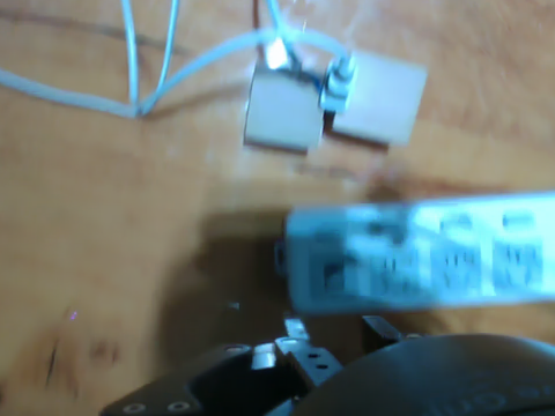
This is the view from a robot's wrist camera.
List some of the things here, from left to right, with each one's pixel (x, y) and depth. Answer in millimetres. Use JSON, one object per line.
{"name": "white cable", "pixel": [130, 28], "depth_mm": 382}
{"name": "white square block", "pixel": [283, 110], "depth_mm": 337}
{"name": "white square block", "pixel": [385, 97], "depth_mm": 337}

